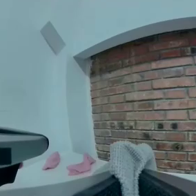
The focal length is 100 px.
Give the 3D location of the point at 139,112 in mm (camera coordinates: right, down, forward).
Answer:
(240, 85, 576)

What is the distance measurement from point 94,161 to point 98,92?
489 mm

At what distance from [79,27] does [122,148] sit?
0.936 meters

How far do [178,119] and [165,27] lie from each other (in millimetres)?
496

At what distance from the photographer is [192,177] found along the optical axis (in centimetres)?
18.6

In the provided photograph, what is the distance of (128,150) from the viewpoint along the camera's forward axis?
0.278 ft

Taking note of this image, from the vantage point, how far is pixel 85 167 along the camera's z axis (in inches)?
16.22

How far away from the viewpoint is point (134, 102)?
0.604 metres

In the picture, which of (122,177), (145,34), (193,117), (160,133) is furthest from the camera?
(145,34)

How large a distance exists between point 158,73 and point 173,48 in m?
0.174

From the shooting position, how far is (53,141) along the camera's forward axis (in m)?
0.705

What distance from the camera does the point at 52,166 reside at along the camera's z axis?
456 millimetres

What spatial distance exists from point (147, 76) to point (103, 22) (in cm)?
44.5

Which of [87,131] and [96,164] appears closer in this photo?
[96,164]

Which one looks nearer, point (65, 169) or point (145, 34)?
point (65, 169)

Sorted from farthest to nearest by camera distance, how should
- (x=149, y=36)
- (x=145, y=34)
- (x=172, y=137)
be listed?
(x=149, y=36) → (x=145, y=34) → (x=172, y=137)

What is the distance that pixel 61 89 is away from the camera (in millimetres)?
753

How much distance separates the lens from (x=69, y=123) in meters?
0.704

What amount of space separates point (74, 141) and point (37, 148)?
23.99 inches

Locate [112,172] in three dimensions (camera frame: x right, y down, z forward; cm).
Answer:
(0.9, 6.3, 7.5)

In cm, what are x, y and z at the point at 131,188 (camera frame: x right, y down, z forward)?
(2.3, 7.5, 6.3)

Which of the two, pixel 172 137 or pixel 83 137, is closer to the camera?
pixel 172 137

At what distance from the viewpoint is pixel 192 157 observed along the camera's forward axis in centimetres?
33.4
